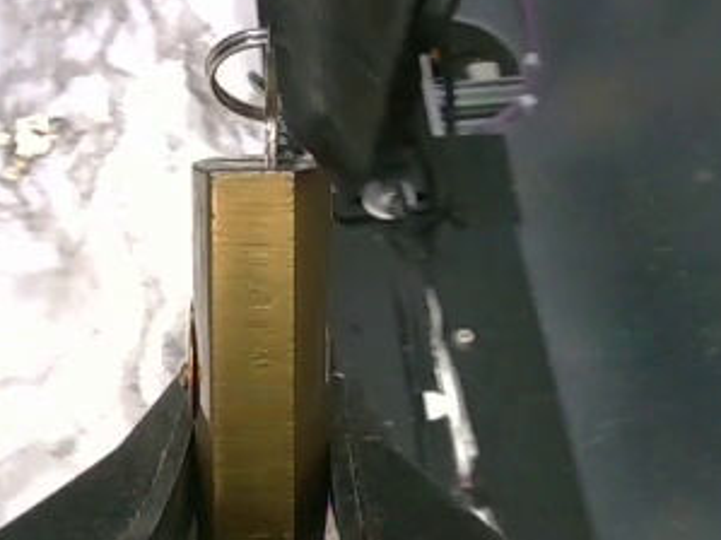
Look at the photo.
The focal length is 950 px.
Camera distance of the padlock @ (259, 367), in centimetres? 9
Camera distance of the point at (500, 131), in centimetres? 61
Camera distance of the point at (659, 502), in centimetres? 51
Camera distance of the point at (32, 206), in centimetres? 56
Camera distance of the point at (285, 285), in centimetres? 9
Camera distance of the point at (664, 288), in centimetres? 57
